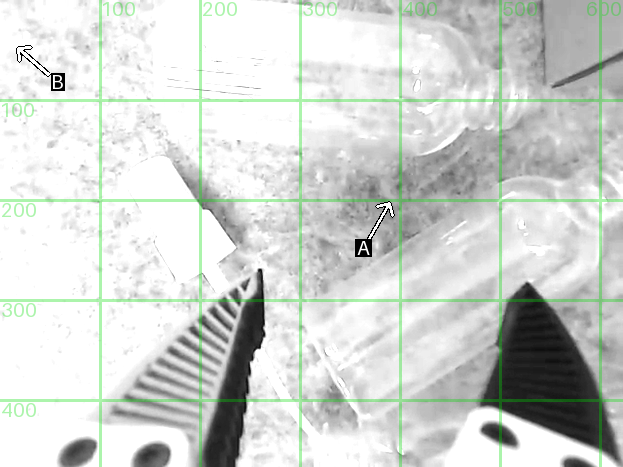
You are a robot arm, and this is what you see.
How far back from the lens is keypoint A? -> about 16.3 cm
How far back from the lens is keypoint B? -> about 17.5 cm
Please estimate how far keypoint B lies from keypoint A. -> about 16.0 cm
